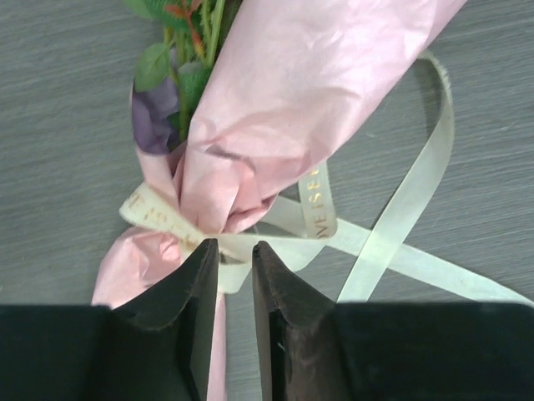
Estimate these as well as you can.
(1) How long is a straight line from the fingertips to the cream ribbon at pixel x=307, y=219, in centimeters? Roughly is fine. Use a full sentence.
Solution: The gap from the gripper tips to the cream ribbon at pixel x=307, y=219 is around 13 centimetres.
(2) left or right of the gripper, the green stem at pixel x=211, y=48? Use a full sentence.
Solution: The green stem at pixel x=211, y=48 lies to the gripper's left.
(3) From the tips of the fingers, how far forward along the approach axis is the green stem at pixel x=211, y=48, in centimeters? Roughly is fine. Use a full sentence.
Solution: Measured along the approach axis, the fingertips are short of the green stem at pixel x=211, y=48 by 13 centimetres.
